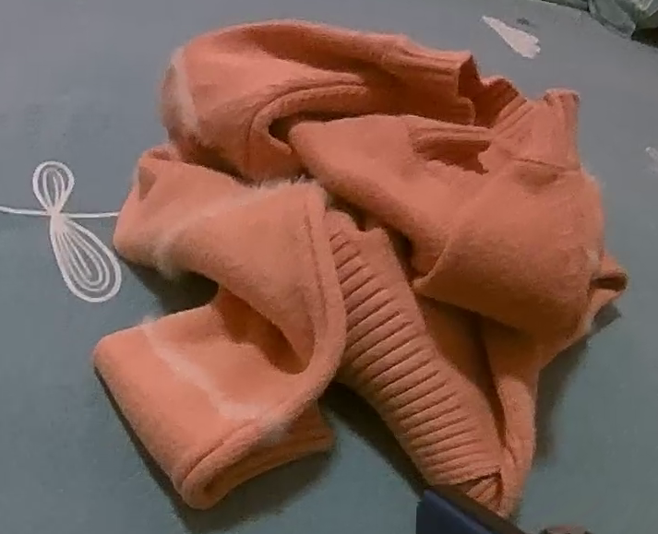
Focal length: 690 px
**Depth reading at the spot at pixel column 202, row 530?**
Close to 10.3 inches.

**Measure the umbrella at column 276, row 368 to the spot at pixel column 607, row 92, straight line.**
No umbrella in view, so I can't say.

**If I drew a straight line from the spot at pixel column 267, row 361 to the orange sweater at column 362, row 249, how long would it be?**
2.6 inches or so.

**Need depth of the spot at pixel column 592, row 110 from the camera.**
Roughly 28.4 inches.

